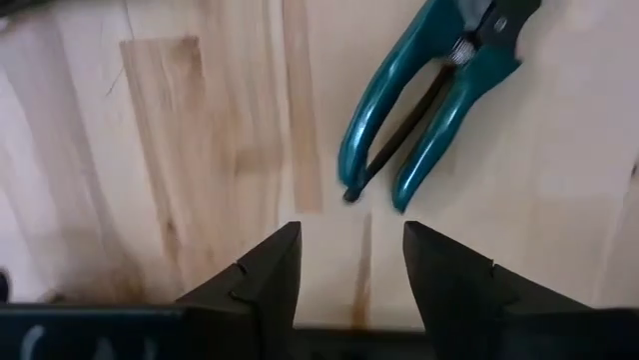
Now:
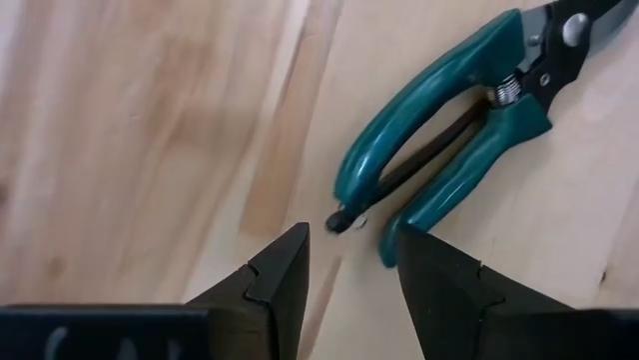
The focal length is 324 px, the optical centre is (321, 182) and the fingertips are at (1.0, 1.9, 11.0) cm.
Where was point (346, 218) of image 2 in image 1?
[354, 192]
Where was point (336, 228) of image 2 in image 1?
[351, 199]
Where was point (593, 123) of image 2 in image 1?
[582, 32]
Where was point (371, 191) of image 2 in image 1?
[366, 169]
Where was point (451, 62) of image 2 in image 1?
[400, 52]
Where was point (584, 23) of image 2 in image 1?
out of view
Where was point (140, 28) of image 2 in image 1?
[193, 114]
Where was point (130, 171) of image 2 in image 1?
[222, 198]
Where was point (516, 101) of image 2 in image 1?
[472, 57]
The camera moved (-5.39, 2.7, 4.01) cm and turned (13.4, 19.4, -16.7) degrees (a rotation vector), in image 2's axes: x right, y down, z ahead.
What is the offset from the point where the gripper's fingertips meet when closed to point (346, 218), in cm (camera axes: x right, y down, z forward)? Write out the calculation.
Match in image 1: (354, 192)
Lens distortion: small
With the camera's turn undone = (354, 192) rotated by (-13.4, -19.4, 16.7) degrees = (227, 264)
Parallax in x = 227 - 346 = -119 px
Pixels from centre = 227 - 321 = -94 px
Depth = (focal length * move right - pixels from centre * move ahead) / parallax = (324 * (-5.39) - (-94) * 4.01) / (-119) = (-1746.36 - (-376.94)) / (-119) = -1369.42 / (-119) = 11.5 cm
Right of the camera = (x - centre x) * depth / focal length = (346 - 321) * 11.5 / 324 = 0.9 cm
Down from the camera = (y - centre y) * depth / focal length = (218 - 182) * 11.5 / 324 = 1.3 cm
From the fingertips = (right, down, depth) - fingertips = (0.9, 1.3, 11.5) - (1.0, 1.9, 11.0) = (-0.1, -0.6, 0.5) cm
Would the fingertips close on that exact spot? maybe
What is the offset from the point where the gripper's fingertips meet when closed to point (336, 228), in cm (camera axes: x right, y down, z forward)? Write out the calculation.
Match in image 1: (351, 199)
Lens distortion: small
With the camera's turn undone = (351, 199) rotated by (-13.4, -19.4, 16.7) degrees = (221, 271)
Parallax in x = 221 - 336 = -115 px
Pixels from centre = 221 - 321 = -100 px
Depth = (focal length * move right - pixels from centre * move ahead) / parallax = (324 * (-5.39) - (-100) * 4.01) / (-115) = (-1746.36 - (-401)) / (-115) = -1345.36 / (-115) = 11.7 cm
Right of the camera = (x - centre x) * depth / focal length = (336 - 321) * 11.7 / 324 = 0.5 cm
Down from the camera = (y - centre y) * depth / focal length = (228 - 182) * 11.7 / 324 = 1.7 cm
From the fingertips = (right, down, depth) - fingertips = (0.5, 1.7, 11.7) - (1.0, 1.9, 11.0) = (-0.5, -0.2, 0.7) cm
Would the fingertips close on that exact spot? maybe
